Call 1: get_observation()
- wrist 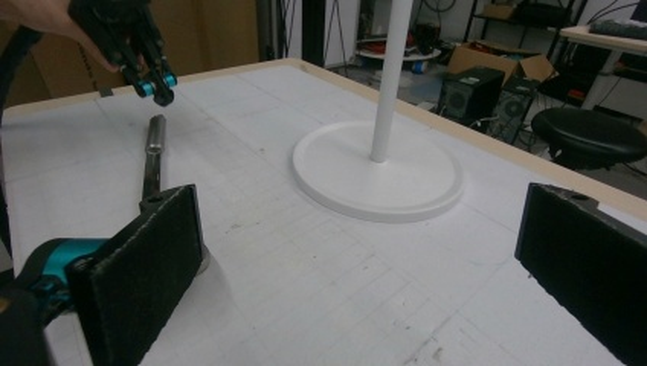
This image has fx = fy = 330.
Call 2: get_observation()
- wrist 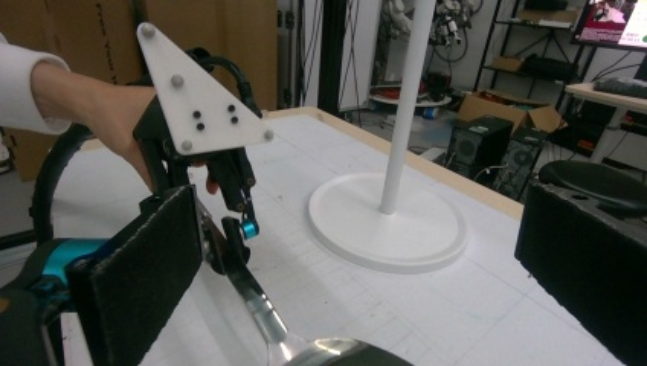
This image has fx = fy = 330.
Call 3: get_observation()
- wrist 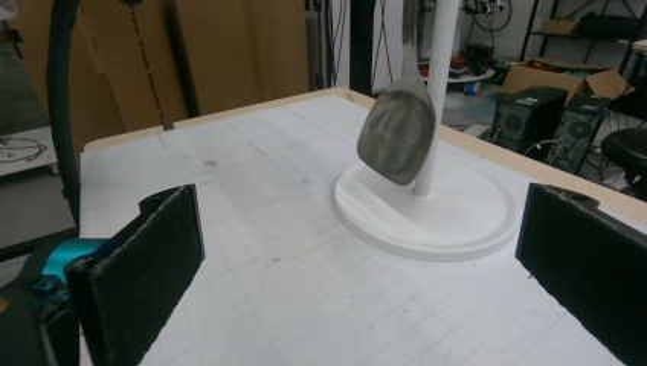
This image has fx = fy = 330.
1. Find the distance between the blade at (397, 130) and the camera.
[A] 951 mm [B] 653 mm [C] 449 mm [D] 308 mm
D
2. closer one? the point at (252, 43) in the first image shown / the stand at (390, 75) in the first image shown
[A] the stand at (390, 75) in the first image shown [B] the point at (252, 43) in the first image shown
A
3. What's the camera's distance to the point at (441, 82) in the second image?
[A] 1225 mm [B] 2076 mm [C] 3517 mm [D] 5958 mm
C
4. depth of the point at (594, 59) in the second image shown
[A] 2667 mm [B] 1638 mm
A
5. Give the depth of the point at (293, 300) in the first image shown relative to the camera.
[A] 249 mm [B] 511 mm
A
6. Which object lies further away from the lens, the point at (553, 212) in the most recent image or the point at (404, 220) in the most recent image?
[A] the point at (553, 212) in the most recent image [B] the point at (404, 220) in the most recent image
B
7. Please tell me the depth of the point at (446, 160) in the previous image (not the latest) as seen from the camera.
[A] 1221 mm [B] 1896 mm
B
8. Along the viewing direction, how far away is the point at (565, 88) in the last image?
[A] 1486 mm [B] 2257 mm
B
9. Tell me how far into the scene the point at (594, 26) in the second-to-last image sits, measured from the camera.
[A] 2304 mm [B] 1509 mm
B
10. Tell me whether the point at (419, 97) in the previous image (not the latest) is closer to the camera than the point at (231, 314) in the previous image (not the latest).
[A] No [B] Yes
A
